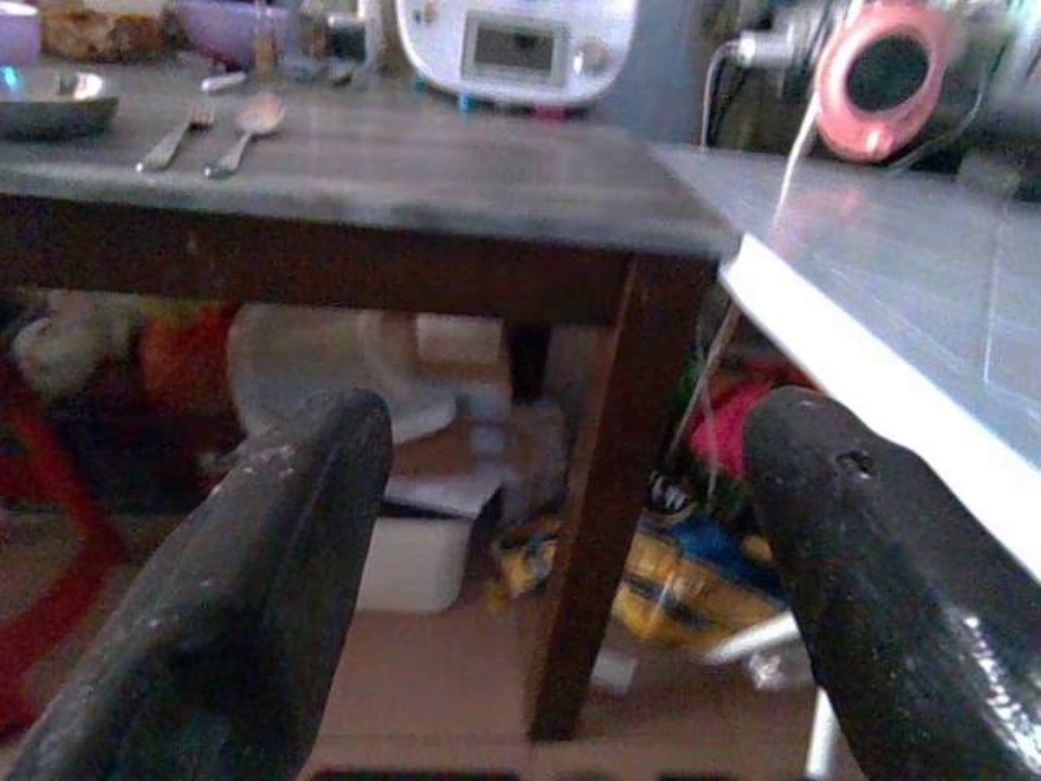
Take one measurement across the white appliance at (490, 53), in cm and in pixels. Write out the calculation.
Real size ≈ 25.6 cm
Edges: (405, 53), (628, 53)
Size in pixels = 628 − 405 = 223 px
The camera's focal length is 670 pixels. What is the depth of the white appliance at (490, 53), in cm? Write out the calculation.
Distance = focal length × real size / size in pixels = 670 × 25.6 / 223 = 76.9 cm
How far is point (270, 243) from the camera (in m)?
0.445
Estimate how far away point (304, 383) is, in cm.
95.5
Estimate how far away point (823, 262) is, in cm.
44.4
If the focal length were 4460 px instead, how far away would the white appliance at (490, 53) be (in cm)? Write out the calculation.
Distance = focal length × real size / size in pixels = 4460 × 25.6 / 223 = 512.0 cm
